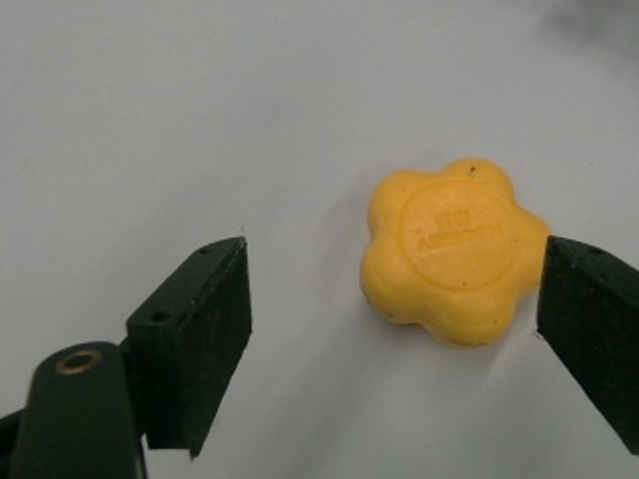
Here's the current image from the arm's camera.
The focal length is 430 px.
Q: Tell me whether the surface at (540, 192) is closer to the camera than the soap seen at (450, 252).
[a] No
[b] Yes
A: a
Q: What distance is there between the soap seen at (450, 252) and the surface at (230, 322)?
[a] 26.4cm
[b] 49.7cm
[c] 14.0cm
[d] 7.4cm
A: d
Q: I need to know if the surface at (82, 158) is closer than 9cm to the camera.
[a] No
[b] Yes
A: a
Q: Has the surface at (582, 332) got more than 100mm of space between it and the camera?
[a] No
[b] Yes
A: a
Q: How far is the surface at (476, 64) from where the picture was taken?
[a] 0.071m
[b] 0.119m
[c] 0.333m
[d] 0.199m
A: d
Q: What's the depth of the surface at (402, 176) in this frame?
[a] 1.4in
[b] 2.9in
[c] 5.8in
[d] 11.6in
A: c
